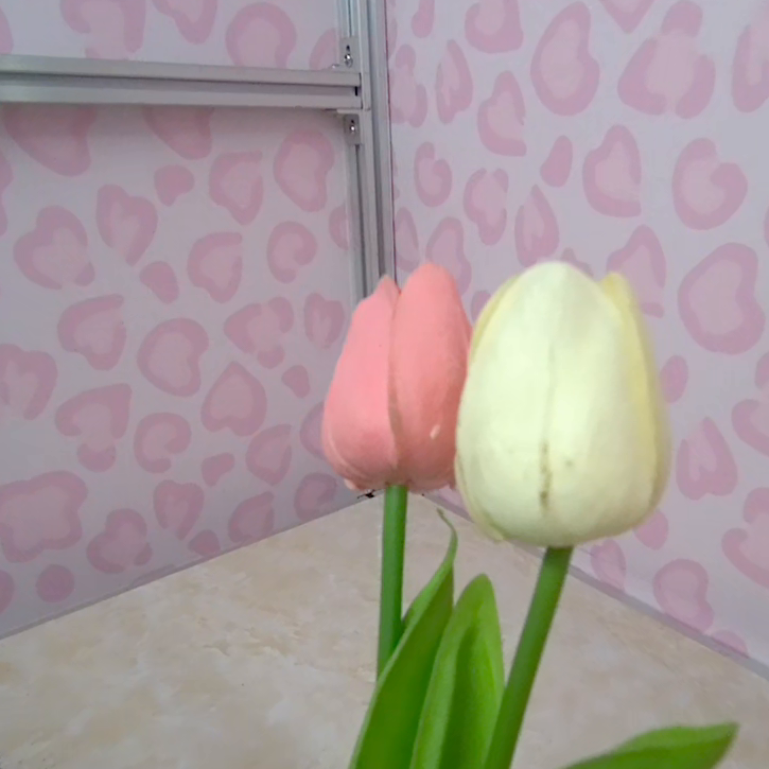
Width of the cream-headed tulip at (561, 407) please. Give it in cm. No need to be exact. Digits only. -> 3
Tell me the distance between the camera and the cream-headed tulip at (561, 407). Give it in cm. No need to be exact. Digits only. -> 11
